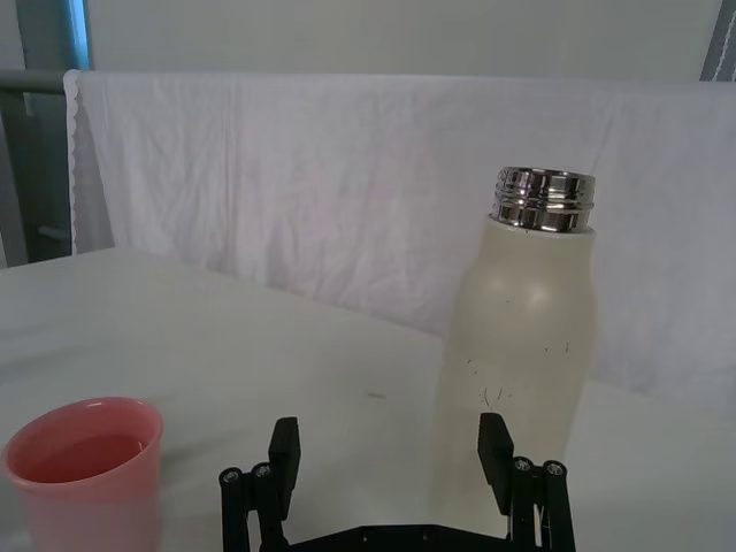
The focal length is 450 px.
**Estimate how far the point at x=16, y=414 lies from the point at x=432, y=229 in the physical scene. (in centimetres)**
~46.8 cm

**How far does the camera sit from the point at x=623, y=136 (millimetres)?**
Its depth is about 469 mm.

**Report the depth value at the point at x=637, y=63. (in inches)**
I'd estimate 24.3 in.

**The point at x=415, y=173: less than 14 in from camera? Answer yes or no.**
No

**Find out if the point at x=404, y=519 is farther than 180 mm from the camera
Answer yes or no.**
Yes

